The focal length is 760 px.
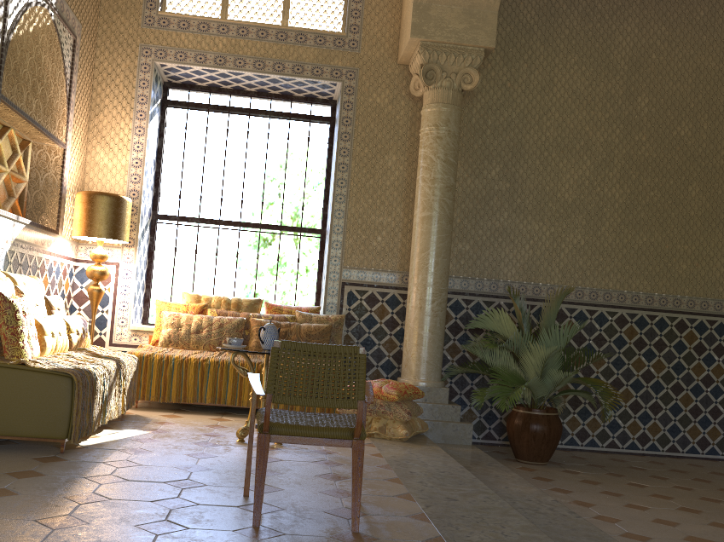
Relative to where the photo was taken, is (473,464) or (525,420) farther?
(525,420)

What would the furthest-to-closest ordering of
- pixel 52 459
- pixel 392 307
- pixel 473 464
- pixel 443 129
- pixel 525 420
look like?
pixel 392 307, pixel 443 129, pixel 525 420, pixel 473 464, pixel 52 459

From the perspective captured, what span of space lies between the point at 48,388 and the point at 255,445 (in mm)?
2209

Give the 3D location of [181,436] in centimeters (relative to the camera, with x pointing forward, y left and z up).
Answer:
(788, 191, -175)

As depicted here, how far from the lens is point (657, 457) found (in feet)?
38.6

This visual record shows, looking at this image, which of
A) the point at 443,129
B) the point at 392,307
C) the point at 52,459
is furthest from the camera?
the point at 392,307

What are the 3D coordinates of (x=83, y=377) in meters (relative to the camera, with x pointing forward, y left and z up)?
(6.67, 2.49, -0.95)

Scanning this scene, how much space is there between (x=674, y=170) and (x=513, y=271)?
10.1 ft

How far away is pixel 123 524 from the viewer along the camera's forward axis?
4582 mm

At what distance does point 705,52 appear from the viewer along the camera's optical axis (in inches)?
484

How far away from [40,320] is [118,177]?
4331 millimetres

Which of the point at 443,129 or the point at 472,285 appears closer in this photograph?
the point at 443,129

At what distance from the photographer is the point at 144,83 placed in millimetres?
11262

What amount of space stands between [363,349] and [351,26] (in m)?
7.92

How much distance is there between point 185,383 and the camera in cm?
977

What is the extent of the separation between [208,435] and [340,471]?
2.03 meters

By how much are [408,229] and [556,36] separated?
3.86m

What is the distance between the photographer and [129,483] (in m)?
5.65

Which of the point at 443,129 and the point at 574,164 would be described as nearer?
the point at 443,129

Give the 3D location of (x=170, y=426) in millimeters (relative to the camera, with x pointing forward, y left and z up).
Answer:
(8488, 2171, -1769)

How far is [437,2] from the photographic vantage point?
35.0ft

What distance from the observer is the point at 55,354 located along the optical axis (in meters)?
7.50

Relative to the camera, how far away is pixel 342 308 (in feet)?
37.4
